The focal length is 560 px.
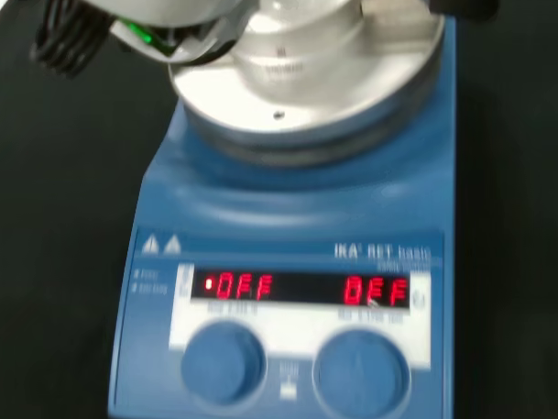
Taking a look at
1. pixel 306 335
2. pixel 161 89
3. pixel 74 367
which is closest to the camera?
pixel 306 335

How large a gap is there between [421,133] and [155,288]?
0.153 metres

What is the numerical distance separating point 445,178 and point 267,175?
0.088m

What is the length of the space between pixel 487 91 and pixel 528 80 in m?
0.025

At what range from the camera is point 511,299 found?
0.279 meters

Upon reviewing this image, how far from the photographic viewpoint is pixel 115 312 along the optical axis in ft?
1.067

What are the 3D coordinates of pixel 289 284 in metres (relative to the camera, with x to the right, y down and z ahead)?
(0.005, 0.035, 0.258)

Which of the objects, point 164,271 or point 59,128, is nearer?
point 164,271

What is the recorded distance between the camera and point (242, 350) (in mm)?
247

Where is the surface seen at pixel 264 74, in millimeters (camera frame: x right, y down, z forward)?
(-7, -65, 271)

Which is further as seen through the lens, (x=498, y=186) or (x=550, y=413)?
(x=498, y=186)

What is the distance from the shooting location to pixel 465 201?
315 millimetres

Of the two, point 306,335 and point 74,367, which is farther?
point 74,367

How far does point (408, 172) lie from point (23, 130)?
0.305 meters

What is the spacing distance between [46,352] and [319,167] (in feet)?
0.615

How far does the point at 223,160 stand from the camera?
11.70 inches

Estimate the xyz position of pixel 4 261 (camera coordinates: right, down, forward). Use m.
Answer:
(-0.176, 0.034, 0.363)

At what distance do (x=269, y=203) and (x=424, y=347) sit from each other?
100mm

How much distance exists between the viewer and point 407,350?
0.232 meters

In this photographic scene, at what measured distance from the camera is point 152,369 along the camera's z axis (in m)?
0.260

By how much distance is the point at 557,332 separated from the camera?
0.875 ft

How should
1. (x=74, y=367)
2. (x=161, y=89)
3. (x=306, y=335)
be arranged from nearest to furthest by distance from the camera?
1. (x=306, y=335)
2. (x=74, y=367)
3. (x=161, y=89)

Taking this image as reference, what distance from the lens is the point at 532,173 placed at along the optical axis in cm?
31.5
